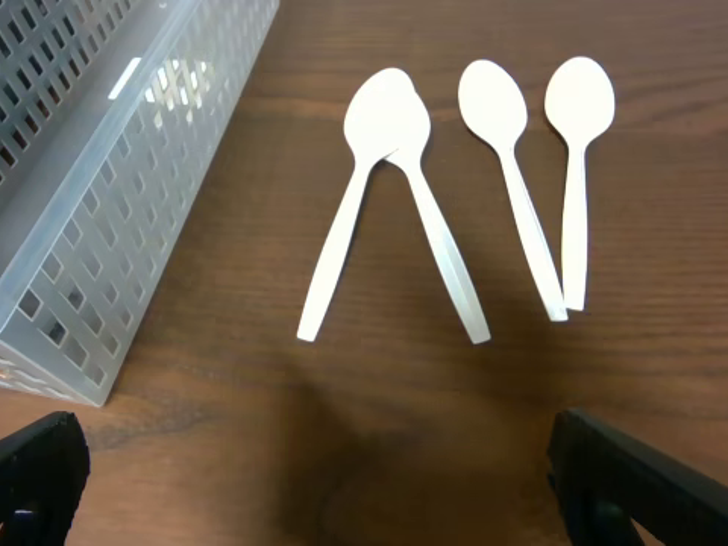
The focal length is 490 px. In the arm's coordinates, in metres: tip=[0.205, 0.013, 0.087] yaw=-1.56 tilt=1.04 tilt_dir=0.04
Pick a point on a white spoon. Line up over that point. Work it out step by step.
White spoon: pixel (370, 128)
Where the gripper would land: (322, 526)
Error right in the picture ≈ 0.030 m
Error up in the picture ≈ 0.208 m
Picture right, in the arm's axes = (cos(yaw), sin(yaw)) = (cos(-1.56), sin(-1.56)) = (0.011, -1.000)
Picture up, in the arm's axes = (-sin(yaw), cos(yaw)) = (1.000, 0.011)
Move = error right × picture right + error up × picture up = 0.030 × (0.011, -1.000) + 0.208 × (1.000, 0.011) = (0.208, -0.028) m
Target = tip + move = (0.205, 0.013) + (0.208, -0.028) = (0.413, -0.015) m
Distance to move = √(0.208² + (-0.028)²) = 0.210 m
Already lined up (within 0.02 m)? 0.210 ≥ 0.02, so no
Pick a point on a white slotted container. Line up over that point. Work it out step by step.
White slotted container: pixel (17, 164)
Where the gripper would land: (322, 526)
Error right in the picture ≈ -0.169 m
Error up in the picture ≈ 0.180 m
Picture right, in the arm's axes = (cos(yaw), sin(yaw)) = (cos(-1.56), sin(-1.56)) = (0.011, -1.000)
Picture up, in the arm's axes = (-sin(yaw), cos(yaw)) = (1.000, 0.011)
Move = error right × picture right + error up × picture up = -0.169 × (0.011, -1.000) + 0.180 × (1.000, 0.011) = (0.178, 0.171) m
Target = tip + move = (0.205, 0.013) + (0.178, 0.171) = (0.383, 0.184) m
Distance to move = √(0.178² + 0.171²) = 0.247 m
Already lined up (within 0.02 m)? 0.247 ≥ 0.02, so no
